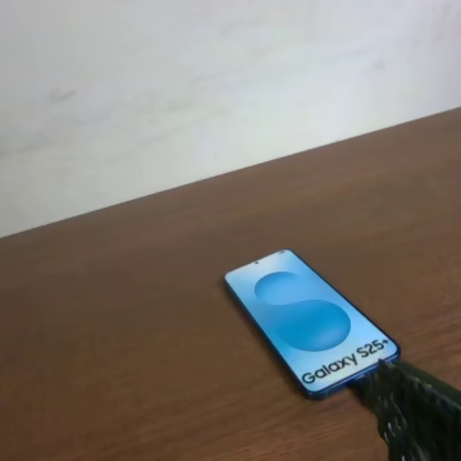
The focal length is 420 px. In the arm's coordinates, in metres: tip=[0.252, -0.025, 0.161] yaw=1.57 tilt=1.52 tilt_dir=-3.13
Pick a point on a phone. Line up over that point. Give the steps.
Phone: pixel (331, 345)
Spot straight below the gripper: below the image
Offset right in the image ~ 0.066 m
Offset up in the image ~ 0.158 m
Image right, in the arm's axes = (cos(yaw), sin(yaw)) = (cos(1.57), sin(1.57)) = (0.001, 1.000)
Image up, in the arm's axes = (-sin(yaw), cos(yaw)) = (-1.000, 0.001)
Move = offset right * image right + offset up * image up = 0.066 * (0.001, 1.000) + 0.158 * (-1.000, 0.001) = (-0.158, 0.066) m
Target = tip + move = (0.252, -0.025) + (-0.158, 0.066) = (0.094, 0.041) m
Distance to move = sqrt((-0.158)**2 + 0.066**2) = 0.171 m
Lined up already (within 0.02 m)? 0.171 >= 0.02, so no
